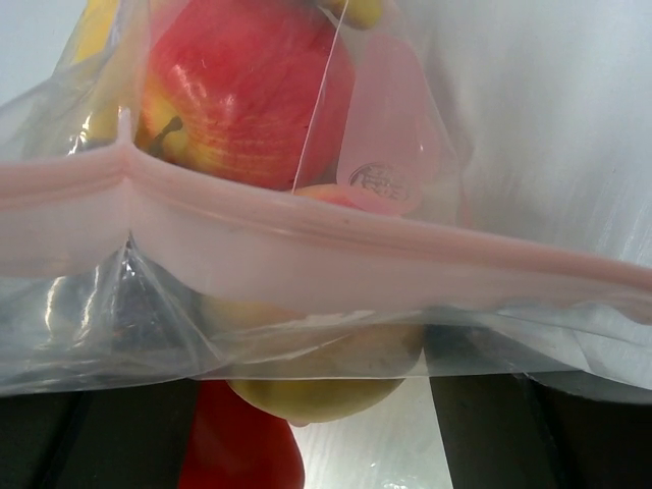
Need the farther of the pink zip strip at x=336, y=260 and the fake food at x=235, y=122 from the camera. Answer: fake food
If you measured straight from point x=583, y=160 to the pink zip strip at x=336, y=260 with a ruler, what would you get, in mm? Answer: 97
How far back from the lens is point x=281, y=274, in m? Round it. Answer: 0.09
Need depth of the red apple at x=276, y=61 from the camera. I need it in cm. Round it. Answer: 12
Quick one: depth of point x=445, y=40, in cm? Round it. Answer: 15
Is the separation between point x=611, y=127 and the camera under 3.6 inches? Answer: no
